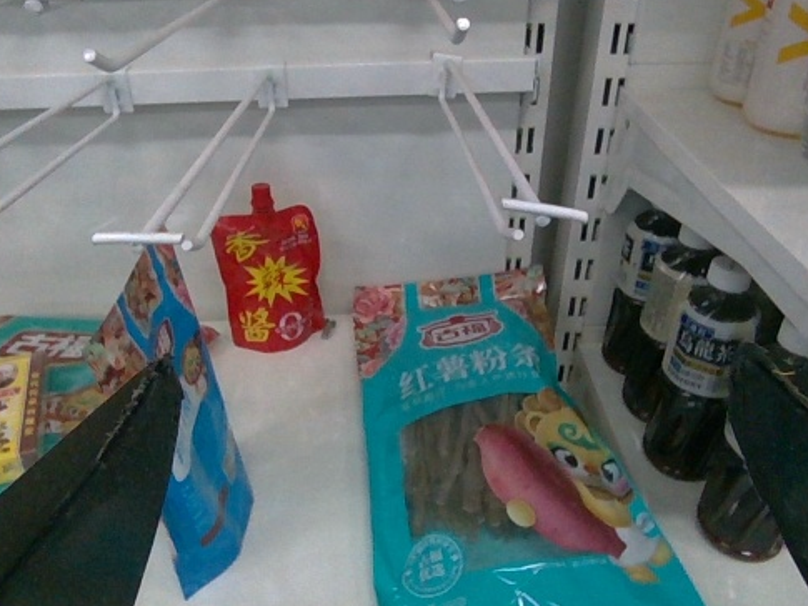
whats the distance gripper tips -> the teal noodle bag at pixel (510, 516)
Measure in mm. roughly 389 mm
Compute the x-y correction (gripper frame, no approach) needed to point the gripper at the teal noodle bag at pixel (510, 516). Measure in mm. right 75 mm, then down 317 mm
